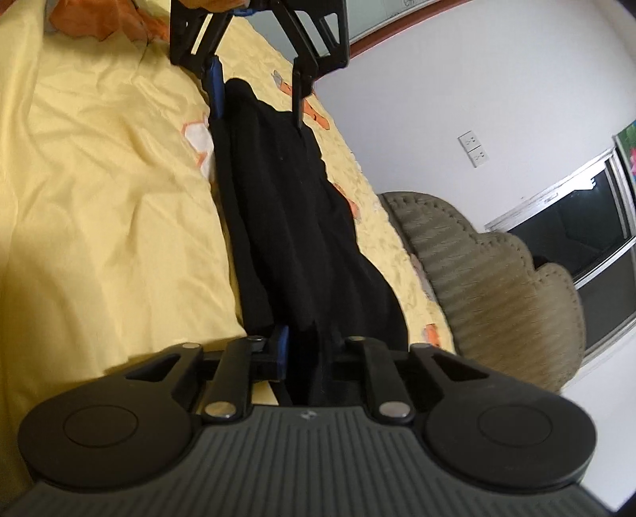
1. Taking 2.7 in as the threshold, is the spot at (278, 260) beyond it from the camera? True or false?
True.
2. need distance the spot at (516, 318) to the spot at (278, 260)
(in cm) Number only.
152.4
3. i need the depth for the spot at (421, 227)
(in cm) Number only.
130.5
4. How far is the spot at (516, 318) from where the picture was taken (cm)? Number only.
121.2
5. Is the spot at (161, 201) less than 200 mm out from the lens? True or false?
True.
